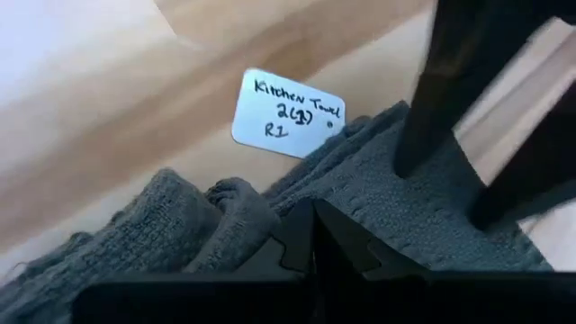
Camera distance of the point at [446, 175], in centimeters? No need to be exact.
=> 14
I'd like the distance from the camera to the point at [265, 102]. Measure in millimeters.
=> 133
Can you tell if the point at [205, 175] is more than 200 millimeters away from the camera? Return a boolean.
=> False
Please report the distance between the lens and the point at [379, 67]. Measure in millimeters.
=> 155
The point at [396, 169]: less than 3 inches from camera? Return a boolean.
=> False
